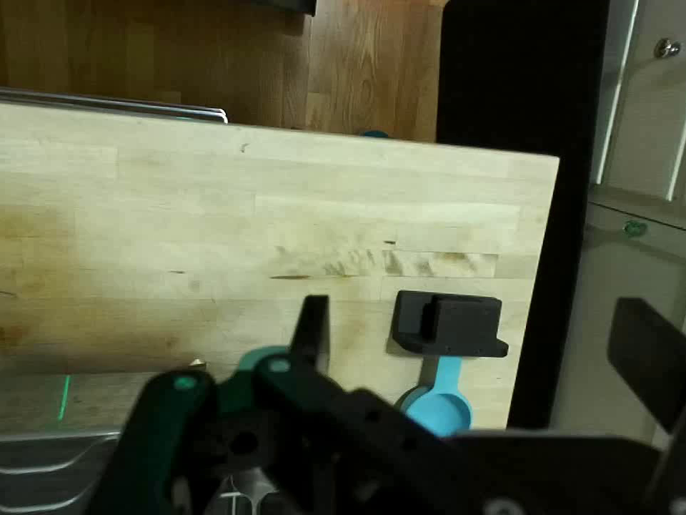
Operator: Which of the two, the spot at pixel (x=240, y=110) or the wooden counter located at (x=158, y=235), is further from the camera? Answer in a sentence.
Robot: The spot at pixel (x=240, y=110) is farther.
Operator: Which of the two, the spot at pixel (x=103, y=398) or the spot at pixel (x=339, y=295), is further from the camera? Answer in a sentence.
Robot: The spot at pixel (x=339, y=295) is farther.
Operator: Which of the two, the spot at pixel (x=174, y=464) or the spot at pixel (x=64, y=129), is further from the camera? Answer in a sentence.
Robot: The spot at pixel (x=64, y=129) is farther.
